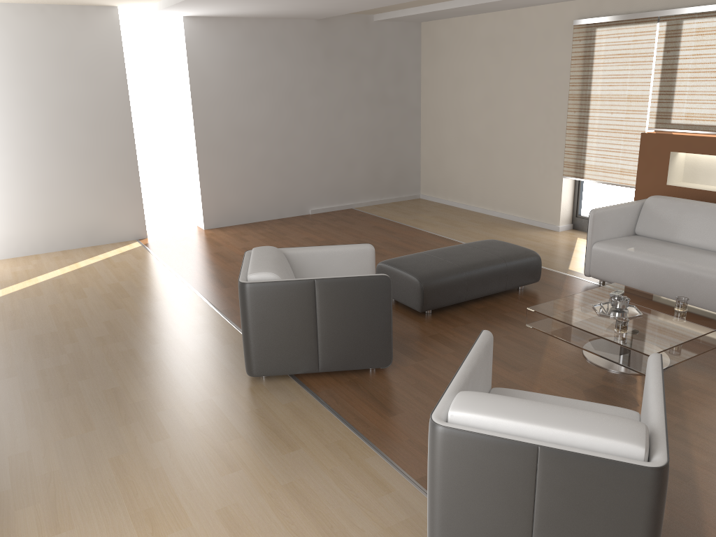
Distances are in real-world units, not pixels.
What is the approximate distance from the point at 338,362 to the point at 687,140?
13.3 ft

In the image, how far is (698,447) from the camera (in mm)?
3059

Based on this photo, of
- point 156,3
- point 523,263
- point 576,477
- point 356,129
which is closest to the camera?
point 576,477

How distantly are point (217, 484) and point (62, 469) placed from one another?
801mm

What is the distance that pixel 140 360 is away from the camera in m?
4.19

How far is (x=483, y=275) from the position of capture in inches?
195

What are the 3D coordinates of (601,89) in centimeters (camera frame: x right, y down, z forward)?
(254, -187, 645)

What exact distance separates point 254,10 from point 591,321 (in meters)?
4.98

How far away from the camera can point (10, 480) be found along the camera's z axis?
2.95m

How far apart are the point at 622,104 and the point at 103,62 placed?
552 cm

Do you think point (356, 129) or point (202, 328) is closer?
point (202, 328)

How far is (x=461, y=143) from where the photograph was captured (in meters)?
8.50

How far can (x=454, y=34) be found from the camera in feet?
27.0

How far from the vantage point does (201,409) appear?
354 centimetres

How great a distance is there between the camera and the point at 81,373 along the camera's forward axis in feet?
13.2

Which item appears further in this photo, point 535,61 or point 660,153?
point 535,61

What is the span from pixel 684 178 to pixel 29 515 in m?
6.01

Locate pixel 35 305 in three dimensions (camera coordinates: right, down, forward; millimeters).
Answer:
(-2748, 319, 5280)

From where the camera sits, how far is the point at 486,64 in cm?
783

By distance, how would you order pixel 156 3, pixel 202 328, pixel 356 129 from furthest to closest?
pixel 356 129 > pixel 156 3 > pixel 202 328

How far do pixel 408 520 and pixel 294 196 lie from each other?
6209 millimetres

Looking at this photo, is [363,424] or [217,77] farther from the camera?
[217,77]

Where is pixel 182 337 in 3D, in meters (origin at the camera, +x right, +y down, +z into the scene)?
(-1.28, 0.51, 4.55)
